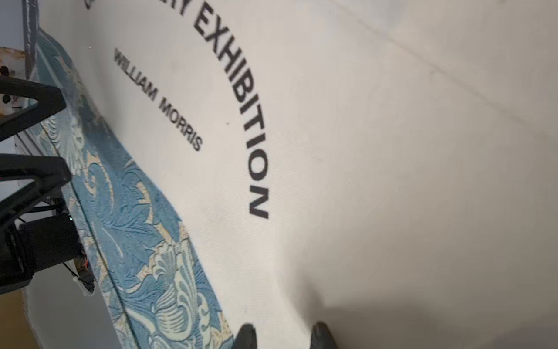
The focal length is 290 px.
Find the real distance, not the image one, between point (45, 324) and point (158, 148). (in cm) 79.2 cm
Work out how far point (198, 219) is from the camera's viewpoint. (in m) 0.142 m
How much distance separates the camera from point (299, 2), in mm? 81 mm
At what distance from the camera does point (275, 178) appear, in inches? 4.0 in
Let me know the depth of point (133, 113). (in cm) 16.4 cm
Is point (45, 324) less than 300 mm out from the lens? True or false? false
